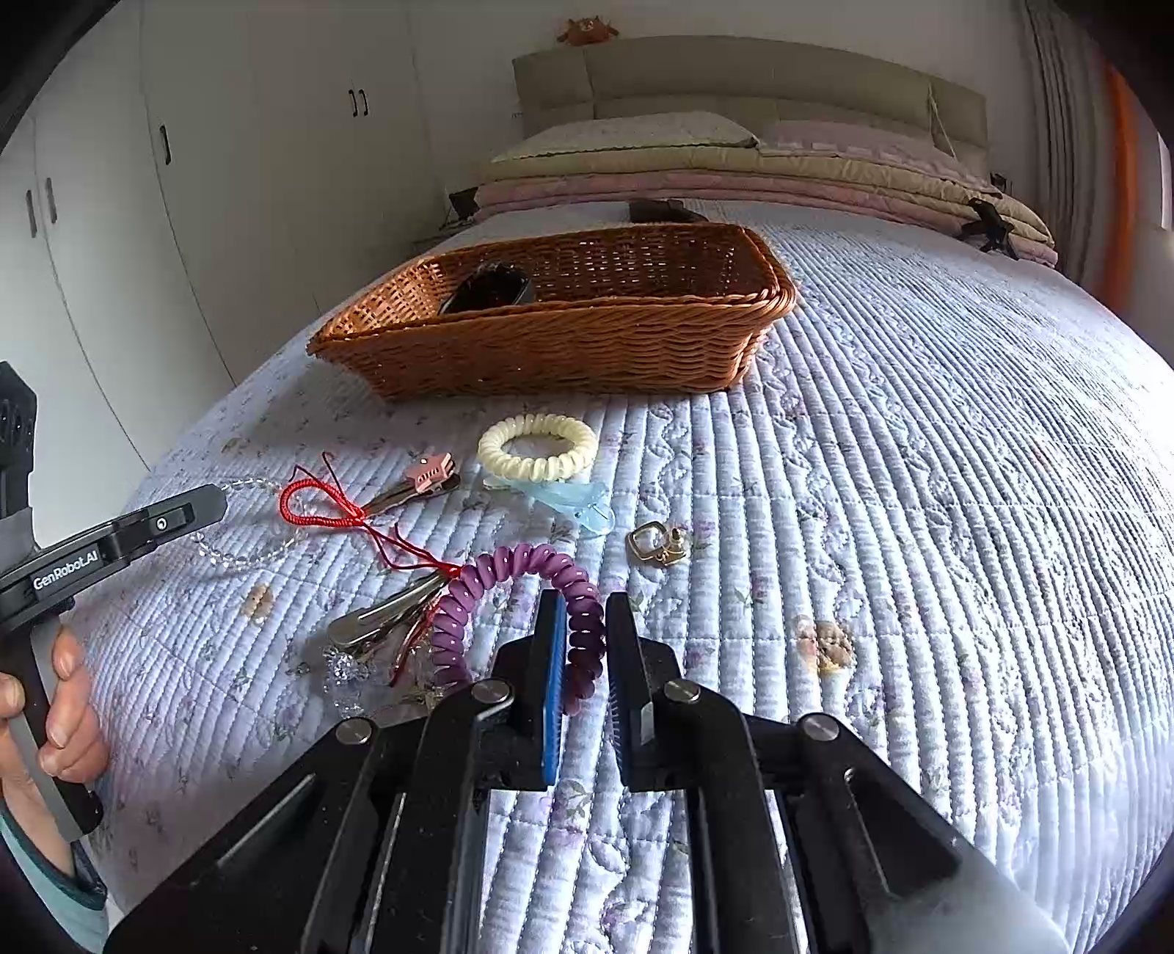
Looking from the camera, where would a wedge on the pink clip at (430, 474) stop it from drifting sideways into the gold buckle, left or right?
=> right
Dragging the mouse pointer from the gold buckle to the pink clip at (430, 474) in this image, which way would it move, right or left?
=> left
